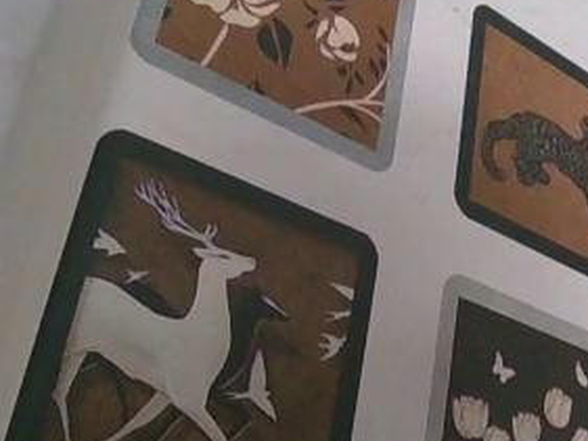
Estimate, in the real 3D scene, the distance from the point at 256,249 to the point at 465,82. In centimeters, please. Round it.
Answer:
5 cm
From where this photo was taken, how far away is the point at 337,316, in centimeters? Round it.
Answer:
10 cm
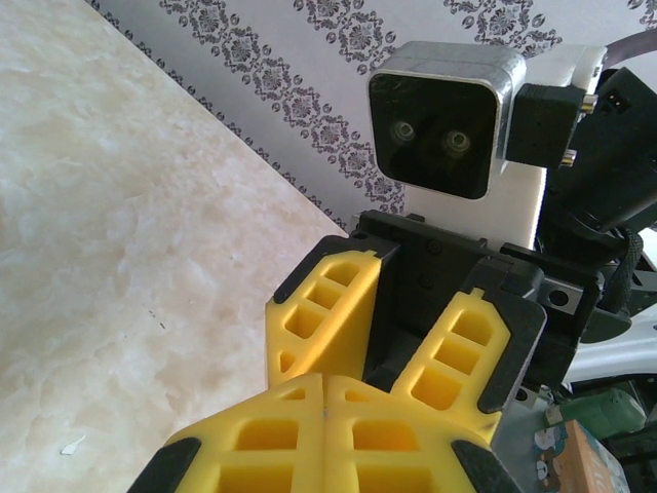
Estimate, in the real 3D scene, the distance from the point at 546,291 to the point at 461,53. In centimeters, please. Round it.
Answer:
9 cm
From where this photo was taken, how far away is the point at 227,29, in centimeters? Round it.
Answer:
58 cm
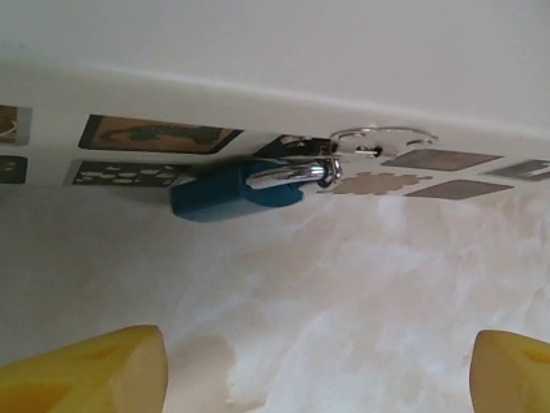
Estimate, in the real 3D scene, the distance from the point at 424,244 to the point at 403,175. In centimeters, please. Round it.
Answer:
6 cm
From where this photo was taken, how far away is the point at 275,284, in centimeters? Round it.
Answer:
16 cm
